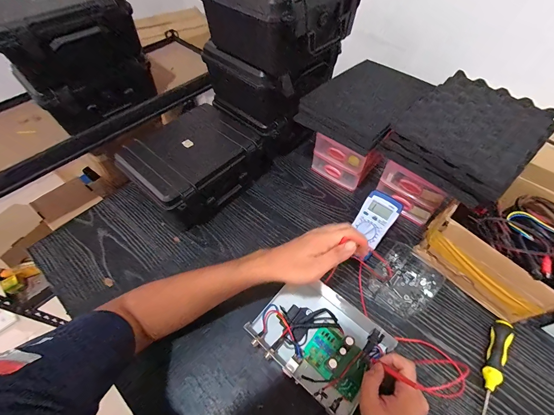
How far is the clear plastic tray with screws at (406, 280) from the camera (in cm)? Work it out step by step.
Edge pixels: (385, 255), (437, 294)
Actual span ≈ 12.7 cm
Span in the image = √((437 − 385)² + (294 − 255)²) = 65 px
Focal length ≈ 270 px
Depth = focal length × actual span / span in the image = 270 × 12.7 / 65 = 52.8 cm
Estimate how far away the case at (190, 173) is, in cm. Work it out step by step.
Edge pixels: (149, 197), (236, 119)
Actual span ≈ 28.4 cm
Span in the image = √((236 − 149)² + (197 − 119)²) = 117 px
Depth = focal length × actual span / span in the image = 270 × 28.4 / 117 = 65.5 cm
